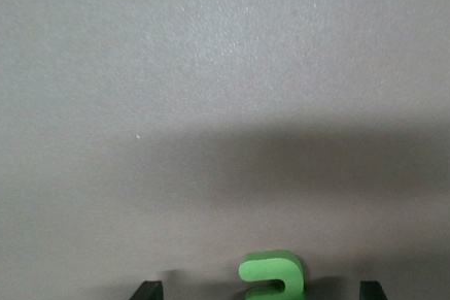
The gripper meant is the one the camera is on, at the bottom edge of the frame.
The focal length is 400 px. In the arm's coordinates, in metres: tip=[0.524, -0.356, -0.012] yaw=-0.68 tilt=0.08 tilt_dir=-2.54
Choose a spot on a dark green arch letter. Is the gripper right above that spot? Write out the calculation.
Dark green arch letter: pixel (293, 281)
Spot straight below the gripper: (261, 294)
Offset right in the image: about 0.014 m
Offset up in the image: about 0.010 m
Image right, in the arm's axes = (cos(yaw), sin(yaw)) = (cos(-0.68), sin(-0.68)) = (0.778, -0.629)
Image up, in the arm's axes = (-sin(yaw), cos(yaw)) = (0.629, 0.778)
Move = offset right * image right + offset up * image up = 0.014 * (0.778, -0.629) + 0.010 * (0.629, 0.778) = (0.017, -0.001) m
New position = tip + move = (0.524, -0.356) + (0.017, -0.001) = (0.541, -0.357) m
Distance to move = sqrt(0.017^2 + (-0.001)^2) = 0.017 m
Lined up (within 0.02 m)? 0.017 < 0.02, so yes
